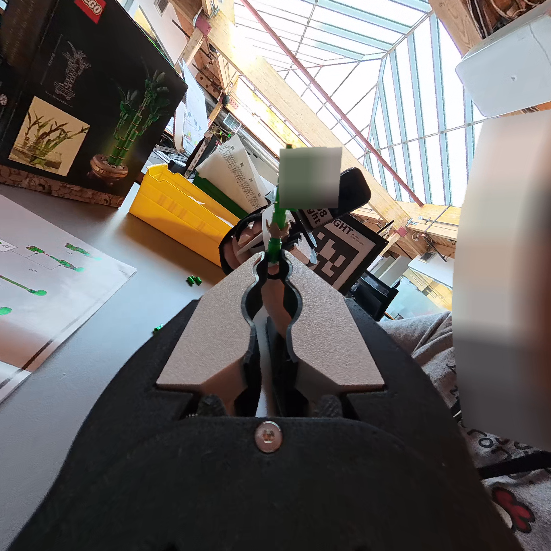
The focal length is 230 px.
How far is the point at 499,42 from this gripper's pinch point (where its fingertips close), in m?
2.457

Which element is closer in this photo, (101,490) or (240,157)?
(101,490)

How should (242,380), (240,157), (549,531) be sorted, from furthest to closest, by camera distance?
(240,157) → (549,531) → (242,380)

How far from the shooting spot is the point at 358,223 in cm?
68.3

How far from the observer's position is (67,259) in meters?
0.269

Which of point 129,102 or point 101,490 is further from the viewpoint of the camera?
point 129,102

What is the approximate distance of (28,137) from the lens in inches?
11.31

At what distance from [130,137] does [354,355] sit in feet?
1.586

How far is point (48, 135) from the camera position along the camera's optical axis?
0.300 metres

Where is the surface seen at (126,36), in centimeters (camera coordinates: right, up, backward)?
(-19.0, 30.6, -29.6)

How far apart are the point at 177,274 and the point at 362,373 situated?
15.88 inches

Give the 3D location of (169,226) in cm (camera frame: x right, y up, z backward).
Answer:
(-23.3, 10.7, -50.7)

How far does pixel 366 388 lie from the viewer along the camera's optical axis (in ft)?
0.208

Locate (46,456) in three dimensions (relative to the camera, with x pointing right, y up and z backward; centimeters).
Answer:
(-13.7, -10.8, -13.8)

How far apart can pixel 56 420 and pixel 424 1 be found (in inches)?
239.09

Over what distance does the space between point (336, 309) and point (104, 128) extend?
444 mm

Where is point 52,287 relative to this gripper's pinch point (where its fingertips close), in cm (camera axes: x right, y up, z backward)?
(-21.9, -2.6, -7.5)

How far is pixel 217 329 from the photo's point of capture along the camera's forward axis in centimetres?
8.2

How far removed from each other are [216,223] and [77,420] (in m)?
0.422

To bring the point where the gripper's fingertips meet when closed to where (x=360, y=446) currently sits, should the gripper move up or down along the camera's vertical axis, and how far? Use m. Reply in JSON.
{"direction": "down", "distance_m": 0.050}

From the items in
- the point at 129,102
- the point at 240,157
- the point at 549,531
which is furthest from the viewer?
the point at 240,157

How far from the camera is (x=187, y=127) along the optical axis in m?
1.225

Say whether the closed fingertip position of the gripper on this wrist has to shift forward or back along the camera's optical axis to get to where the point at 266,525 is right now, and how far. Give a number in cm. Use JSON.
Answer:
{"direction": "back", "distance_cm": 11.4}

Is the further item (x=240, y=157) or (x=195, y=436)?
(x=240, y=157)

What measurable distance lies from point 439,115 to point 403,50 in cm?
141.3

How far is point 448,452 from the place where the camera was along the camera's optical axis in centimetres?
5.1

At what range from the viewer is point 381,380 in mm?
65
